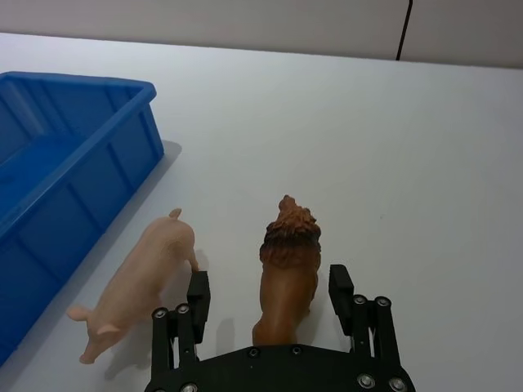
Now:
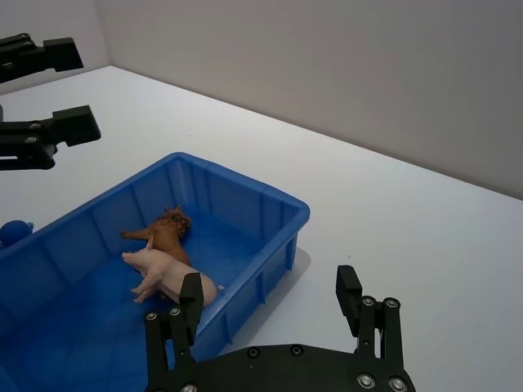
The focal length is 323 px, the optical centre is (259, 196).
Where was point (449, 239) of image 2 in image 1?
[308, 99]
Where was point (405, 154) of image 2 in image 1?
[266, 42]
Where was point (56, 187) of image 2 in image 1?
out of view
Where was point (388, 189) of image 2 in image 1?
[252, 74]
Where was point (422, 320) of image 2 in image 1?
[288, 164]
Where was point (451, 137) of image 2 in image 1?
[298, 11]
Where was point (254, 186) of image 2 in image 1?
[96, 82]
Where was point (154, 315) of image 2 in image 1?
on the gripper
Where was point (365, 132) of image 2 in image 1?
[224, 30]
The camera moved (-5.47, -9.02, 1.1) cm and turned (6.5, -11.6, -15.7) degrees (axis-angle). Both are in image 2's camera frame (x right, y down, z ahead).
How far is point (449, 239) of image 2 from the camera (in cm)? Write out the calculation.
In image 1: (308, 99)
Lens distortion: small
Corrected for the turn = (308, 99) rotated by (-6.5, 11.6, 15.7) degrees = (396, 159)
Parallax in y = 159 - 239 = -80 px
Pixels from centre = 159 - 196 = -37 px
Depth = (focal length · move down - pixels from centre · move ahead) / parallax = (323 · (-9.02) - (-37) · 1.1) / (-80) = (-2913.46 - (-40.7)) / (-80) = -2872.76 / (-80) = 35.9 cm
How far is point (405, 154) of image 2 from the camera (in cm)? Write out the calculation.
In image 1: (266, 42)
Lens distortion: small
Corrected for the turn = (266, 42) rotated by (-6.5, 11.6, 15.7) degrees = (367, 96)
Parallax in y = 96 - 154 = -58 px
Pixels from centre = 96 - 196 = -100 px
Depth = (focal length · move down - pixels from centre · move ahead) / parallax = (323 · (-9.02) - (-100) · 1.1) / (-58) = (-2913.46 - (-110)) / (-58) = -2803.46 / (-58) = 48.3 cm
